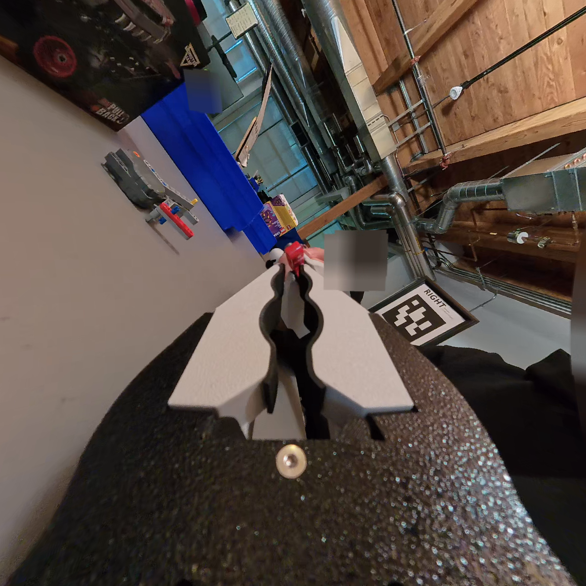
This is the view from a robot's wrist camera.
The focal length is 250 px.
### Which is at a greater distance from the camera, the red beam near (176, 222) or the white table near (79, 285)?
the red beam

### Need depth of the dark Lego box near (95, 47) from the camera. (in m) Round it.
0.21 meters

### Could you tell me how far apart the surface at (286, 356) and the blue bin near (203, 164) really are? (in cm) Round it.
40 centimeters

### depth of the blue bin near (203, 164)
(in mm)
480 millimeters

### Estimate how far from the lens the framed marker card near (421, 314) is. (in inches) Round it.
34 inches

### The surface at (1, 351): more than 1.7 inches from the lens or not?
yes

